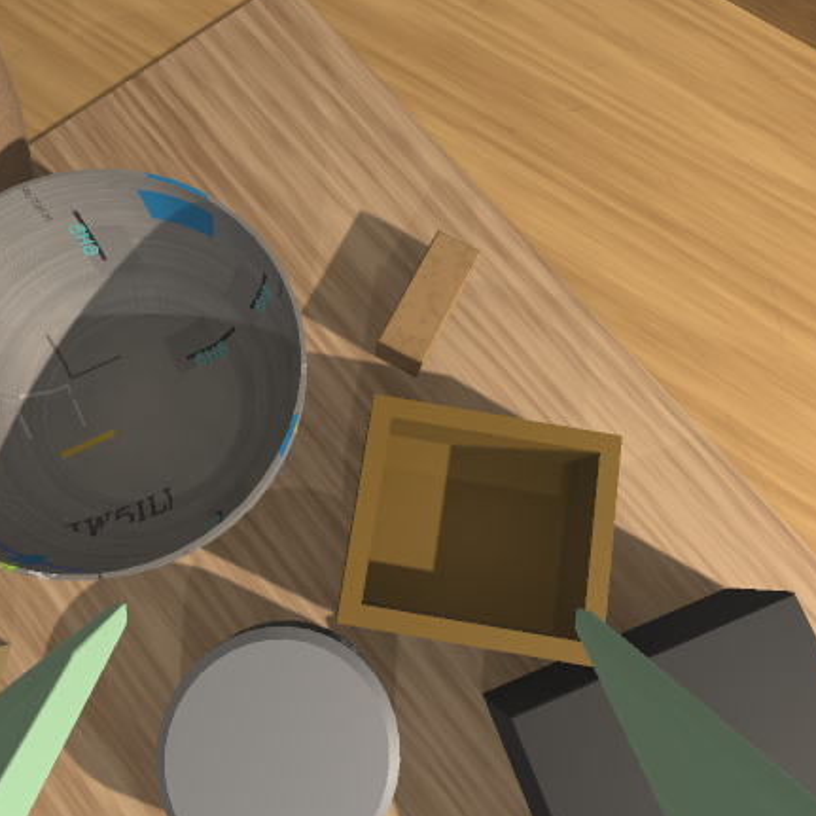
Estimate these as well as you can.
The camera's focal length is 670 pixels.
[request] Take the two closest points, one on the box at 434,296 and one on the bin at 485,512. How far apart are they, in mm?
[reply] 21
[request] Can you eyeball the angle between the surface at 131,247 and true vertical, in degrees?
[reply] 28
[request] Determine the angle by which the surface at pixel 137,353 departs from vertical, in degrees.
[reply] 90
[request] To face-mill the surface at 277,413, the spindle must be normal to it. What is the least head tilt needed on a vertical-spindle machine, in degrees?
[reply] 59
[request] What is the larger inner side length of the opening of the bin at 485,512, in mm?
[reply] 79
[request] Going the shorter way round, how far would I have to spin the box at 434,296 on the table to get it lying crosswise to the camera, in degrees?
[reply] 63
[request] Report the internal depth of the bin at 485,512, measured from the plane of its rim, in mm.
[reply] 33
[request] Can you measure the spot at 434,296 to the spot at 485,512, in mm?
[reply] 92
